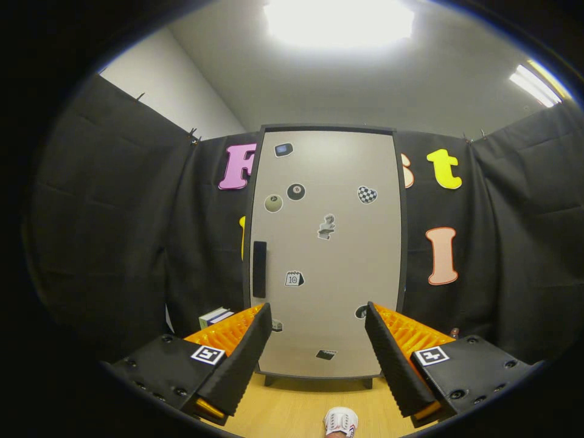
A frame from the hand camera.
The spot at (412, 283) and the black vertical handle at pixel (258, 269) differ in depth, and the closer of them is the black vertical handle at pixel (258, 269).
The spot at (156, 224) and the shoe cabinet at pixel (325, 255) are 95.9 cm apart.
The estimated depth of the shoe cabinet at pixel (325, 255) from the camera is 43.1 cm.
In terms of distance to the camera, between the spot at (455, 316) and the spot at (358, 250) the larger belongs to the spot at (455, 316).
